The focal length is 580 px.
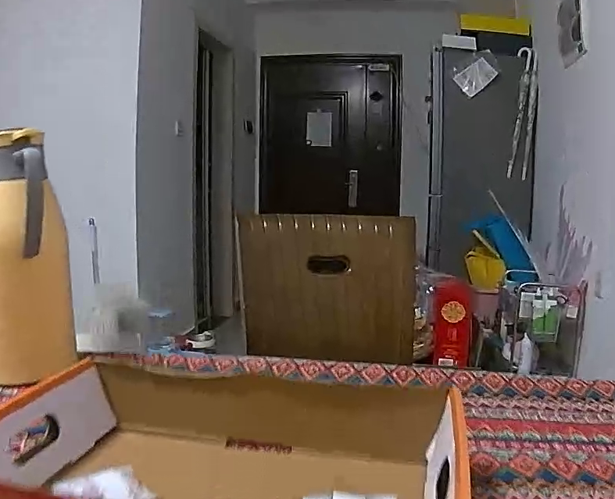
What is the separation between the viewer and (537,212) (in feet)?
9.21

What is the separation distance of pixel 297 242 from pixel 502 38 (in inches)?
92.40

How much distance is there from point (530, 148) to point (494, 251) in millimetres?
683

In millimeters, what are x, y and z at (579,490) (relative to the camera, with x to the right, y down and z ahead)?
(217, 181, 394)

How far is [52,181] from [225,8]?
195.4 centimetres

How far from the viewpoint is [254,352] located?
1228 mm

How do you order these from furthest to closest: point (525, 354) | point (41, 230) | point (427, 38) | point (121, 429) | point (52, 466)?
point (427, 38), point (525, 354), point (41, 230), point (121, 429), point (52, 466)

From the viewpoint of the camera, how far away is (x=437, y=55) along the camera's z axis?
117.23 inches

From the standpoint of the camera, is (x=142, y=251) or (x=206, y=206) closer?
(x=142, y=251)

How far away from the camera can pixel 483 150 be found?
9.782ft

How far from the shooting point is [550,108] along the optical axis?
8.448ft

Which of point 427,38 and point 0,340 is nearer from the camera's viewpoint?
point 0,340

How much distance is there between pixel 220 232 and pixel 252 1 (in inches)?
78.37

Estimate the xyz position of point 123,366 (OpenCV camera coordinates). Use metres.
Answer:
(-0.166, 0.101, 0.498)

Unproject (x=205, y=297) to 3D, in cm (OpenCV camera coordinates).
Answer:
(-68.7, 31.6, 387.2)

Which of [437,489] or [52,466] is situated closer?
[437,489]

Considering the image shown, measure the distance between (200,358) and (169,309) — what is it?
2662 mm

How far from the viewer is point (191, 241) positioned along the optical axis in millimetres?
3624

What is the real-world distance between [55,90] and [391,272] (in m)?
2.38

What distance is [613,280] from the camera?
1.64 metres

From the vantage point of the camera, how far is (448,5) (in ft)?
14.79

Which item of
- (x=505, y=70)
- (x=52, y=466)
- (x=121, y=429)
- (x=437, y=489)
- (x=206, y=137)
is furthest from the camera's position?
(x=206, y=137)

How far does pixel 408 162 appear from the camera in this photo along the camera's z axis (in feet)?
15.78
